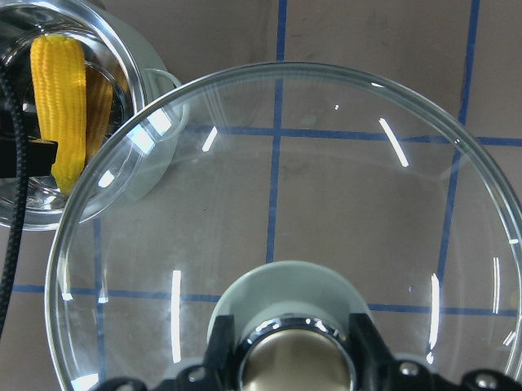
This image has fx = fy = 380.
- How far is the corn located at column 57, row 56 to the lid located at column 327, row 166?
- The 3D distance between the corn located at column 57, row 56 and the lid located at column 327, row 166 comes to 33 centimeters.
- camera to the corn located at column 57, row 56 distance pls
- The picture puts the corn located at column 57, row 56 at a depth of 39 centimeters.
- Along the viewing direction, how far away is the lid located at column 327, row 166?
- The lid located at column 327, row 166 appears at a camera distance of 50 centimeters.
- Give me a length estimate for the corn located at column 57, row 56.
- Lengthwise, the corn located at column 57, row 56 comes in at around 17 centimeters.
